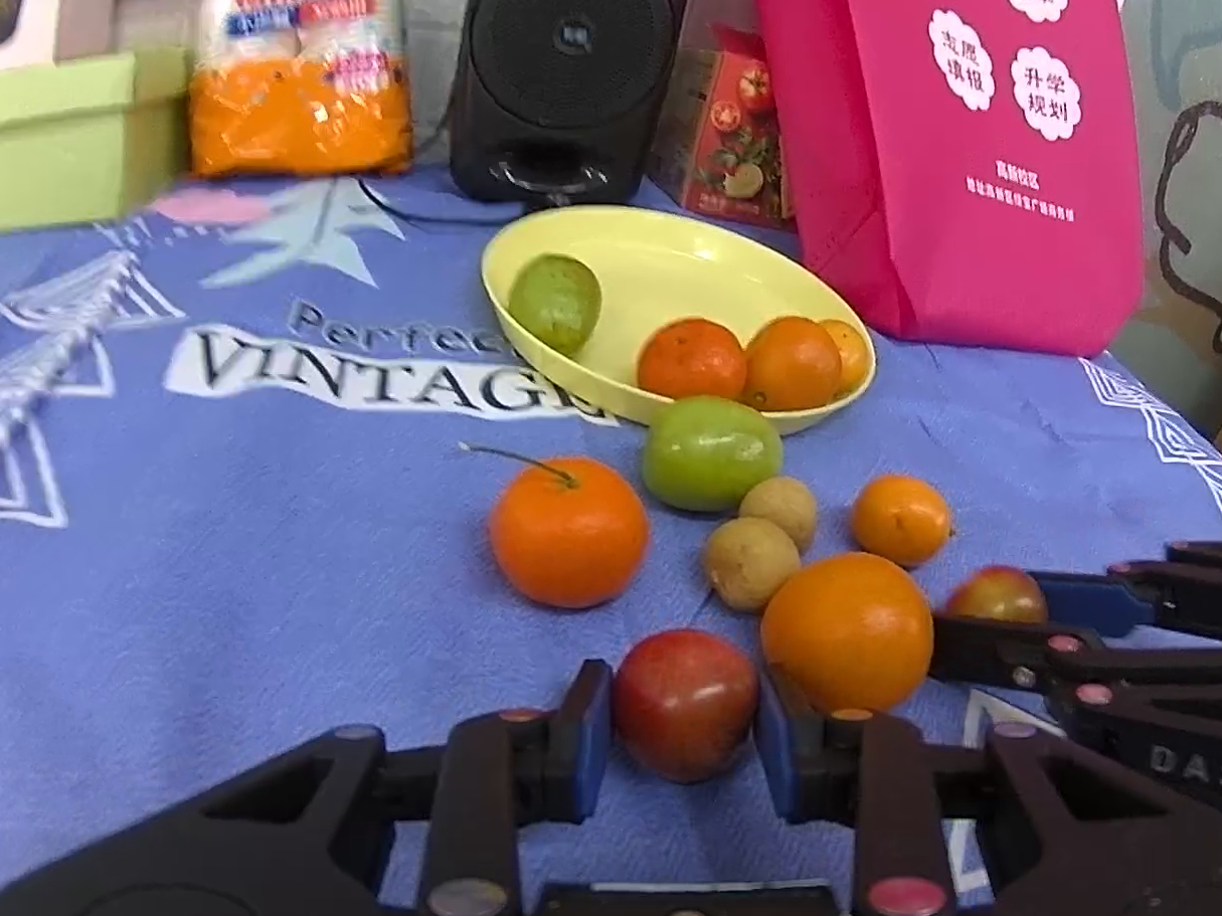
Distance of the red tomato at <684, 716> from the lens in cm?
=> 13.9 centimetres.
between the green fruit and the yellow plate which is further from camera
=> I think the yellow plate.
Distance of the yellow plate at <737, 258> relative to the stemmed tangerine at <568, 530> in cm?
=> The distance is about 26.3 centimetres.
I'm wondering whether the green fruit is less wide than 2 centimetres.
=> No.
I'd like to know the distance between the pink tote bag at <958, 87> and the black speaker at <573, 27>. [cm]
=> roughly 23.7 centimetres
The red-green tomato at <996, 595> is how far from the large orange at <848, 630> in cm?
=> 5.5 centimetres or so.
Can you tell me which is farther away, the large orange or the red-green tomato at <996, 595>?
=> It's the red-green tomato.
